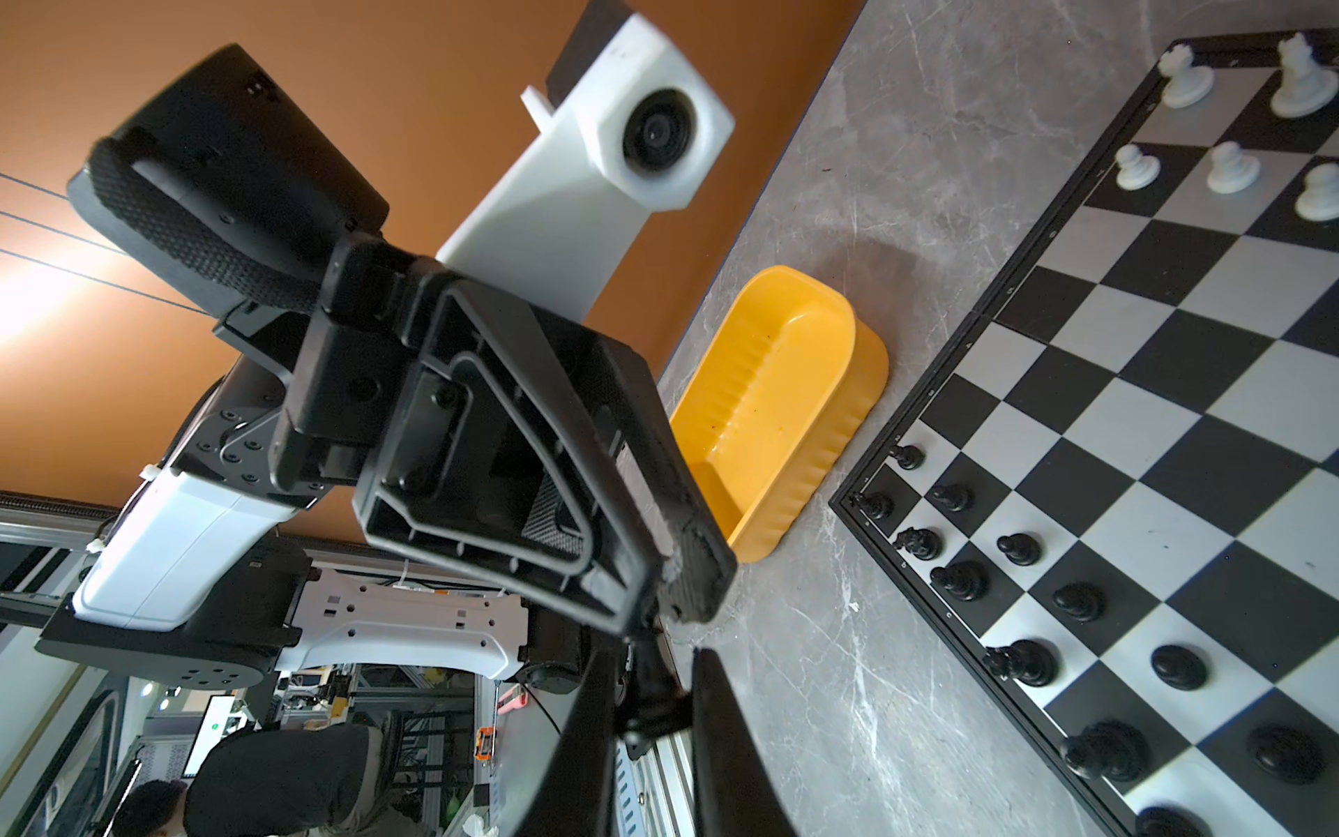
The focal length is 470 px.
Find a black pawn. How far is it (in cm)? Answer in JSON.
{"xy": [1178, 667], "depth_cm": 19.2}
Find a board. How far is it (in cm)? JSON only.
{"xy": [1123, 402], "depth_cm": 23.4}
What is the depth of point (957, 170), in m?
0.369
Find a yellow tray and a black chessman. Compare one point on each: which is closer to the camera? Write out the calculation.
Yellow tray: pixel (788, 381), depth: about 46.0 cm
Black chessman: pixel (1109, 751), depth: about 19.8 cm
Depths: 19.8 < 46.0
Answer: black chessman
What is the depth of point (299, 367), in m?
0.123
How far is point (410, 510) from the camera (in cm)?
10.7
